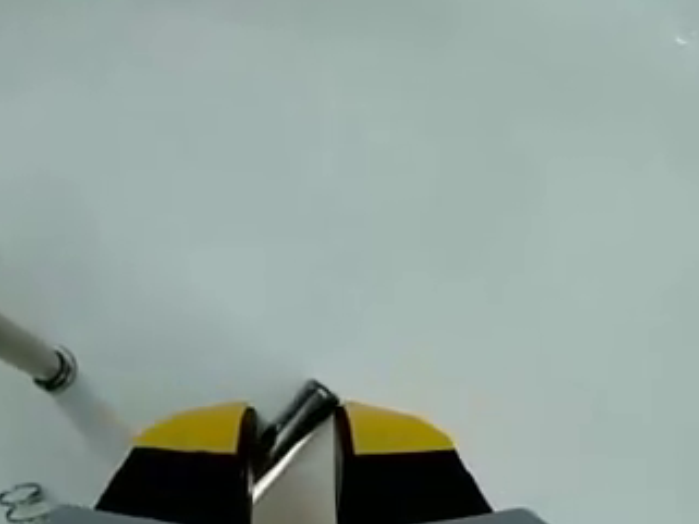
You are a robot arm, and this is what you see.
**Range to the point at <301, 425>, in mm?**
approx. 124 mm

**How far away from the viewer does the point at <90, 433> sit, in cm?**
approx. 11.9 cm

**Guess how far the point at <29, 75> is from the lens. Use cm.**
approx. 19.3 cm

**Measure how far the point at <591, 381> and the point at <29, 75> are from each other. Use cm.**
approx. 30.0 cm

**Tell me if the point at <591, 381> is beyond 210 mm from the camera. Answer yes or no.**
no

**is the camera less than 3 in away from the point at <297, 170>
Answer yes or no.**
no

